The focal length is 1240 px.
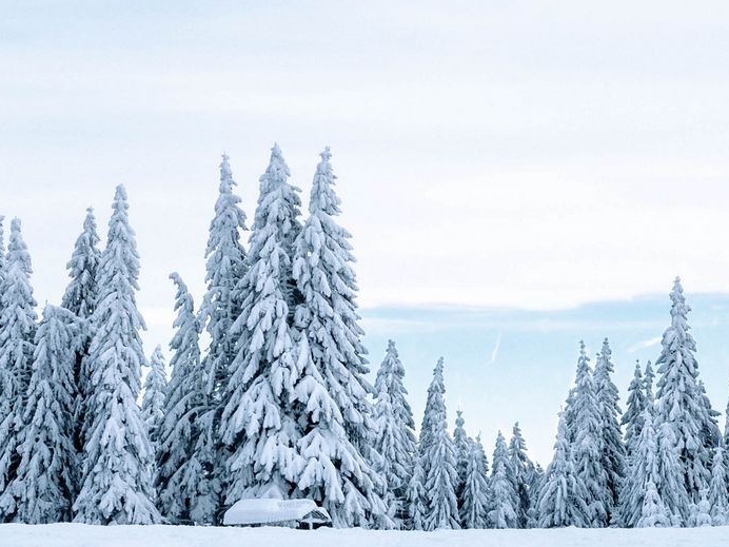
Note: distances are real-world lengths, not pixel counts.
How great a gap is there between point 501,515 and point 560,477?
716 cm

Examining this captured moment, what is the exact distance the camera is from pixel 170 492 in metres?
46.4

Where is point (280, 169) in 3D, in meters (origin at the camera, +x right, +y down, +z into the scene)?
(-2.56, -3.33, 41.06)

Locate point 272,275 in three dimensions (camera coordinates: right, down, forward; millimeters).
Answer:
(-2731, 74, 39682)

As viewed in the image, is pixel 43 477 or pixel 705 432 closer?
pixel 43 477

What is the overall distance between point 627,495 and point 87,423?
2830 centimetres

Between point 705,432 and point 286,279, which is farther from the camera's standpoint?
point 705,432

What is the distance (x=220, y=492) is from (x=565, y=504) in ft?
92.7

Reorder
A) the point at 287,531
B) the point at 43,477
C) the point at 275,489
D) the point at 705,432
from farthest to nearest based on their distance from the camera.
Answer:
the point at 705,432, the point at 43,477, the point at 275,489, the point at 287,531

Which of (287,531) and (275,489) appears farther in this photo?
(275,489)

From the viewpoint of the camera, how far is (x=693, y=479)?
61.7 meters

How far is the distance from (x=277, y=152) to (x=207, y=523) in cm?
1233

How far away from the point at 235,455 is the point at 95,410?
27.4ft

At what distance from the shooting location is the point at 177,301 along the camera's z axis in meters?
47.9

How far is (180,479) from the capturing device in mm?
46410

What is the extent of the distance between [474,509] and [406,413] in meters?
9.69

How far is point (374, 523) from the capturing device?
130ft

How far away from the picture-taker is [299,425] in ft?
128

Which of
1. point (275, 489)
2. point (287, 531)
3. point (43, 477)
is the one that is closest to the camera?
point (287, 531)

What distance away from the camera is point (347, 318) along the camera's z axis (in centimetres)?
4048

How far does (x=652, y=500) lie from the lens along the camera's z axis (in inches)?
2282

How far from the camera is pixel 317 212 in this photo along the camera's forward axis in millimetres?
40096

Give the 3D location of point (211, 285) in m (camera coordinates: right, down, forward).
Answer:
(-5.26, 0.42, 46.01)
